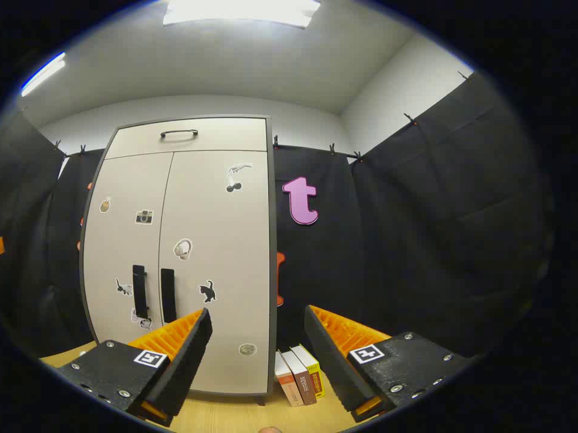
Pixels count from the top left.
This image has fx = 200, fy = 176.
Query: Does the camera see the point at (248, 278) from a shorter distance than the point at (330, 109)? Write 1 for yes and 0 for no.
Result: 1
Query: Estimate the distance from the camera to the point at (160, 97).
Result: 160.8 cm
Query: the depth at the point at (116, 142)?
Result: 40.5 cm
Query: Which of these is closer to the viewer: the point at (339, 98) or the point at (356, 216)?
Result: The point at (356, 216)
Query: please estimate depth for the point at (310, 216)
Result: 106.4 cm
